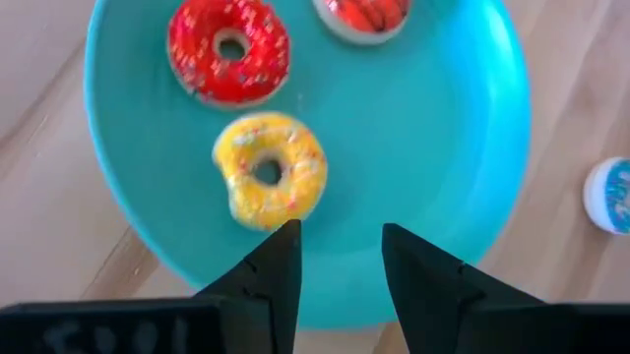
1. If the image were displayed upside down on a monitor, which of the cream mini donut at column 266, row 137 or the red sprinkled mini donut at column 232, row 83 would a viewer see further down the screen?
the red sprinkled mini donut
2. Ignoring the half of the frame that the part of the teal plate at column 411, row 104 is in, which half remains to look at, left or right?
left
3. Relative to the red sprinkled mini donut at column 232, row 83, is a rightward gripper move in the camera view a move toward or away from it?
away from
